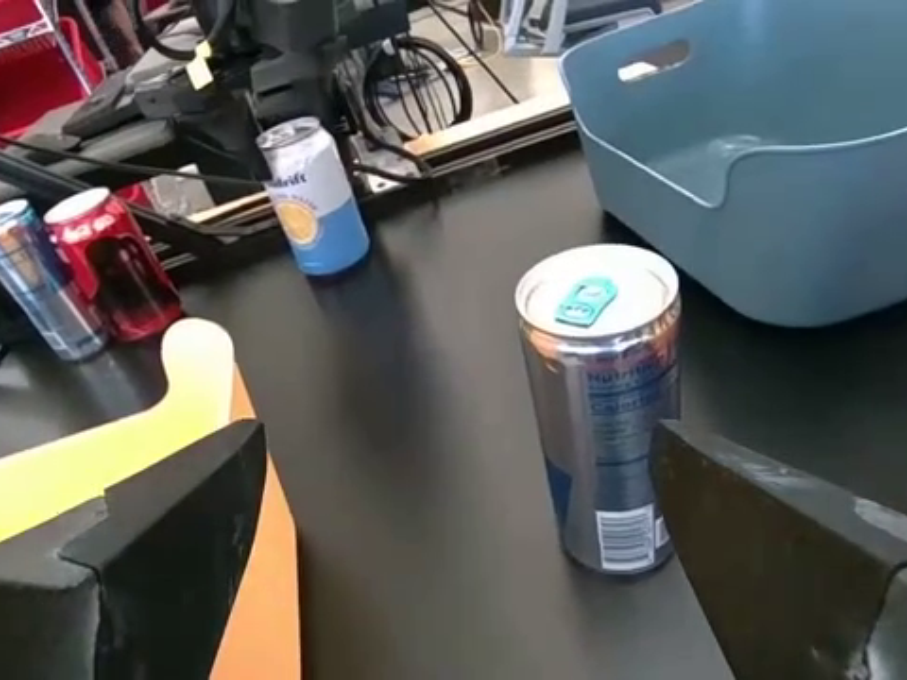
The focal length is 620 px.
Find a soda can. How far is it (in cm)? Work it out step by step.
Location: (599, 299)
Edges: (535, 408), (679, 408)
Span in pixels = 679 - 535 = 144 px
True span: about 5.0 cm
Distance = focal length * true span / span in pixels = 620 * 5.0 / 144 = 21.5 cm
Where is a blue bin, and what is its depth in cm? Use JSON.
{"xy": [792, 157], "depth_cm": 27.0}
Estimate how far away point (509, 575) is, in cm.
28.0
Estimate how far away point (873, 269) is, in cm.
30.2
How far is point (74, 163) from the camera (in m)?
0.895
